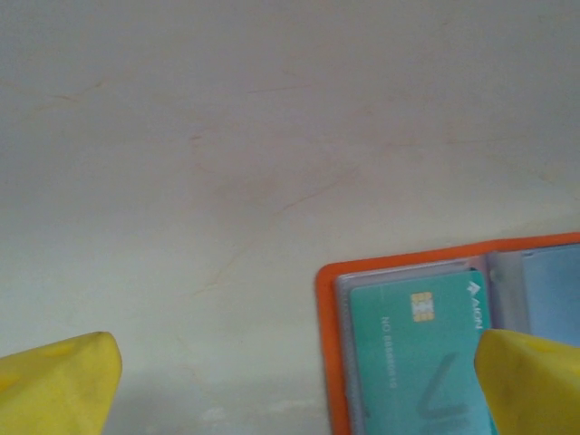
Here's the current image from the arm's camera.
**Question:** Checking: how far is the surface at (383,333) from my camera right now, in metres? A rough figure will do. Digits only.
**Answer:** 0.14

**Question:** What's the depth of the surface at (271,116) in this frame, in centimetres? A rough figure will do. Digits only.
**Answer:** 14

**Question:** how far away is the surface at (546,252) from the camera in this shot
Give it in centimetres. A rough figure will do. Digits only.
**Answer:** 15

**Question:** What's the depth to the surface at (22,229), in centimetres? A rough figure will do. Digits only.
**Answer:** 13

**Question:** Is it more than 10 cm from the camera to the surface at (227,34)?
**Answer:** Yep

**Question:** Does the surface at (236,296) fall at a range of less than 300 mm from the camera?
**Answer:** Yep

